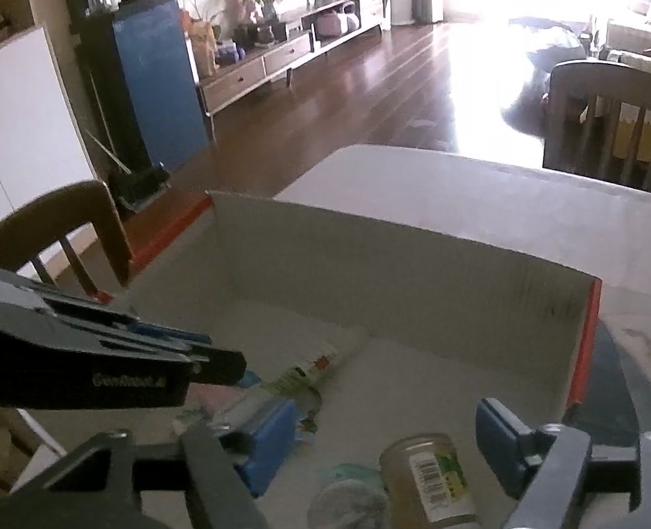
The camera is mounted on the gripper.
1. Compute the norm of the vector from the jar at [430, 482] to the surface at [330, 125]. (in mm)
2540
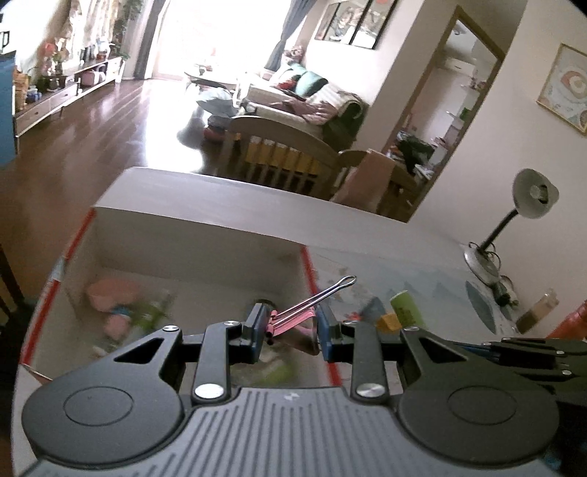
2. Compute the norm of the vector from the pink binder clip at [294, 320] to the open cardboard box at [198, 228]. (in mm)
208
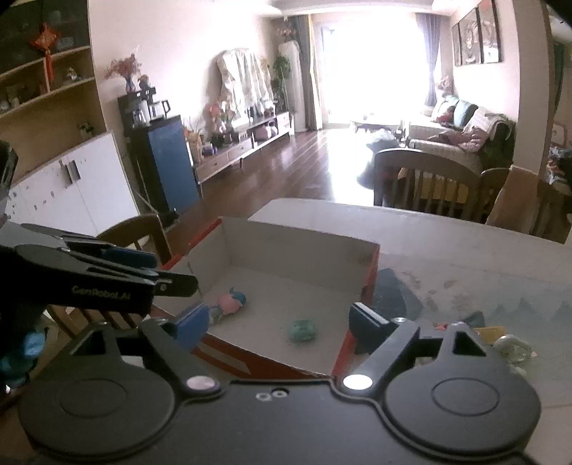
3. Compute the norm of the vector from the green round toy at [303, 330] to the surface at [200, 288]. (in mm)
201
